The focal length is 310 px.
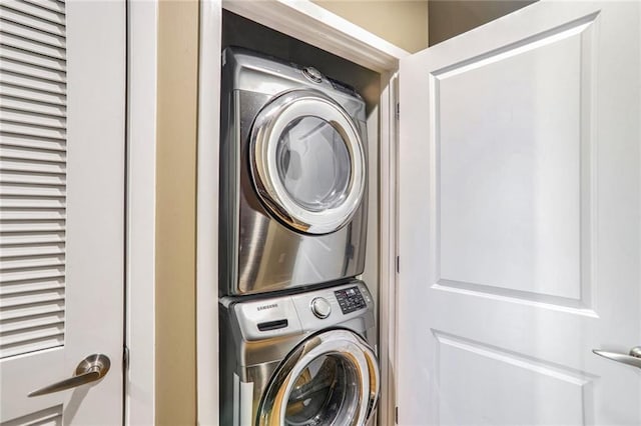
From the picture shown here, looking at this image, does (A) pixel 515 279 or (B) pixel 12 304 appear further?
(A) pixel 515 279

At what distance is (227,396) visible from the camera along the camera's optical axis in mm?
1076

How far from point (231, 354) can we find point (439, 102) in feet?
4.21

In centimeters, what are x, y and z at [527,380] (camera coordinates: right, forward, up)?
(72, 108, -59)

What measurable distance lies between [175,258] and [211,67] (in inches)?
22.9

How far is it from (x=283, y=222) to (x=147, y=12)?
74 cm

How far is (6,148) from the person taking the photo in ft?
2.21

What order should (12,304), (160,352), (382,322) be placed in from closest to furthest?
(12,304), (160,352), (382,322)

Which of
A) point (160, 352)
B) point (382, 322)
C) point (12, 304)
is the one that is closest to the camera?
point (12, 304)

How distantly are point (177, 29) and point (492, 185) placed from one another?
1.17 metres

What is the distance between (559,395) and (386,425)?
0.78 meters

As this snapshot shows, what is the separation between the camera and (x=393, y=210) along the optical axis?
149 centimetres

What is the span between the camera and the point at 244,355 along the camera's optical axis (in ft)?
3.38

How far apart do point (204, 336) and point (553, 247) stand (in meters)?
1.16

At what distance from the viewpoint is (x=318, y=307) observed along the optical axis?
4.01ft

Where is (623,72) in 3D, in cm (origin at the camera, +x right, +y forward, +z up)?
(88, 90, 41)

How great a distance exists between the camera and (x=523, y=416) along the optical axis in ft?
3.55

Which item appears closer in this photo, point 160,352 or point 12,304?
point 12,304

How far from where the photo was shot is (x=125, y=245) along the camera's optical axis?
83 cm

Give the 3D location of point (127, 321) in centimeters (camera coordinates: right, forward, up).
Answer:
(-52, 83, -29)

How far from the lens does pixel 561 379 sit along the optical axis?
101 cm

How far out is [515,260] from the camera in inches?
43.2
